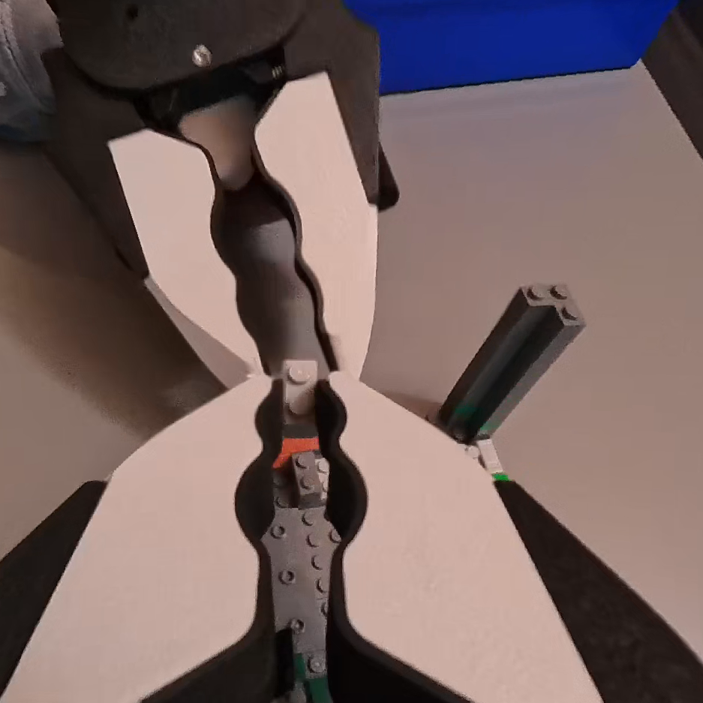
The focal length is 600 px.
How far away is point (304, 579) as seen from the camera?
0.653ft

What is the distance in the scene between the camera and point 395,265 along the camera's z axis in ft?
0.967

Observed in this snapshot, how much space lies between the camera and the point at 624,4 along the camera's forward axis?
37.7 cm

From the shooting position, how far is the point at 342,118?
18.5 centimetres

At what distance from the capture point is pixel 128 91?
179mm

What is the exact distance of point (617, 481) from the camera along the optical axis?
0.242 metres

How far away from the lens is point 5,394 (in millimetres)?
224

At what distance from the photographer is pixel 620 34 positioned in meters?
0.396
